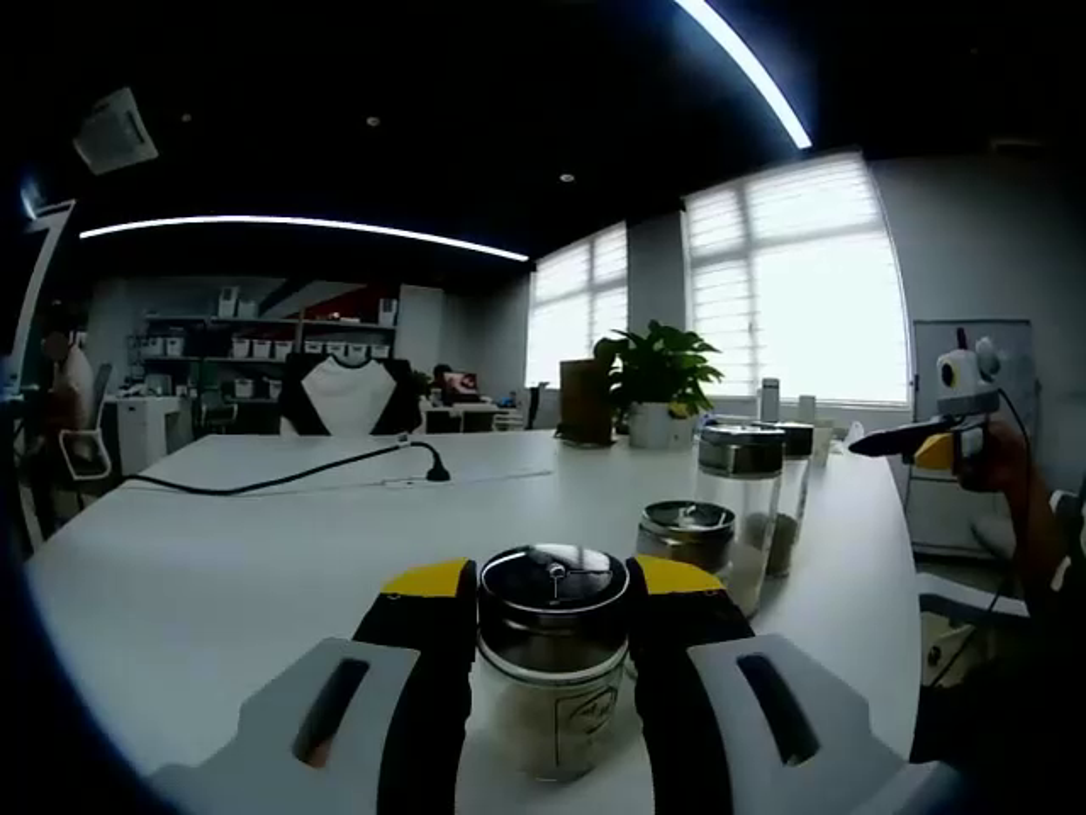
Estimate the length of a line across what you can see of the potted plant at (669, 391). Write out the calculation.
Actual size ≈ 33.7 cm
Edge pixels: (647, 332), (689, 442)
Size in the image = √((689 - 647)² + (442 - 332)²) = 118 px
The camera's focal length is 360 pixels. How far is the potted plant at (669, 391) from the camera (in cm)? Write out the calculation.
Distance = focal length · actual size / size in the image = 360 · 33.7 / 118 = 102.8 cm
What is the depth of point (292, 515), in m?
0.30
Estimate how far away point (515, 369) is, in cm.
483.4
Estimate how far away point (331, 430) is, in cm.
93.3
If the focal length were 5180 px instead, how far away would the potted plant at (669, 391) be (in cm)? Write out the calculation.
Distance = focal length · actual size / size in the image = 5180 · 33.7 / 118 = 1479.4 cm
